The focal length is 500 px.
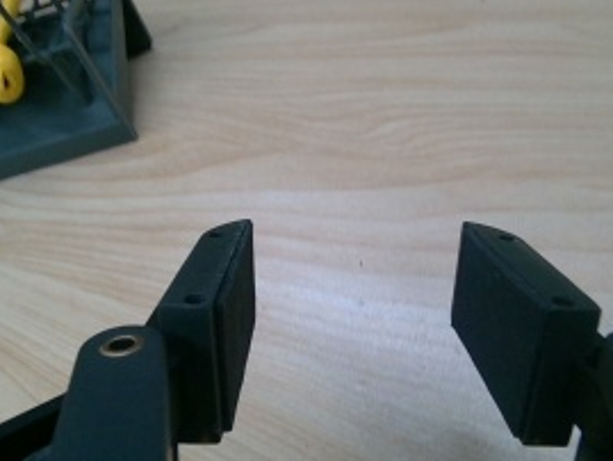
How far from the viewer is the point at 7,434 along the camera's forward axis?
64 mm

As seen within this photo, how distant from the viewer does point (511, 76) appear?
20.7 centimetres

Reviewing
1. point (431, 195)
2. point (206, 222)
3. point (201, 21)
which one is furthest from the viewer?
point (201, 21)

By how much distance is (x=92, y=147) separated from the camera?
25.0 centimetres

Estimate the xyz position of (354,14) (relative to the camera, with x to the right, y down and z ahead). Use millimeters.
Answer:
(26, -117, 270)

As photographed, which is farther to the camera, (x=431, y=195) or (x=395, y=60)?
(x=395, y=60)

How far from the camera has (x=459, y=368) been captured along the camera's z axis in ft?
0.460

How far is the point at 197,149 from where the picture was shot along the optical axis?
0.763 ft

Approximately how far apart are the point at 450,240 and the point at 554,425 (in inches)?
3.69

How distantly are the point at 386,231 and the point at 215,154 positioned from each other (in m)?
0.093

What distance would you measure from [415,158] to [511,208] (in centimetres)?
4.3

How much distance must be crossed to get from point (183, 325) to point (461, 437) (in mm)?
91

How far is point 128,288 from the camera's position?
19.2cm

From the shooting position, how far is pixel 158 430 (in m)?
0.055

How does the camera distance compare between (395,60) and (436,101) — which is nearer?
(436,101)

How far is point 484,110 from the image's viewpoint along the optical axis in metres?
0.199

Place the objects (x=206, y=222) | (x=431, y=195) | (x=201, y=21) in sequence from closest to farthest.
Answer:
(x=431, y=195) < (x=206, y=222) < (x=201, y=21)

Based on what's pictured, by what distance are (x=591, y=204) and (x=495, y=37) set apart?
10.3cm

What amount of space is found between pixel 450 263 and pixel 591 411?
9.3 cm

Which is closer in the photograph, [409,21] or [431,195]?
[431,195]

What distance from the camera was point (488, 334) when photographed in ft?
0.295

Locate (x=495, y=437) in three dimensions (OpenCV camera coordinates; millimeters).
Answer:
(50, 54, 127)

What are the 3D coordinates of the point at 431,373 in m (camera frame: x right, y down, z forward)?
(0.036, 0.041, 0.141)
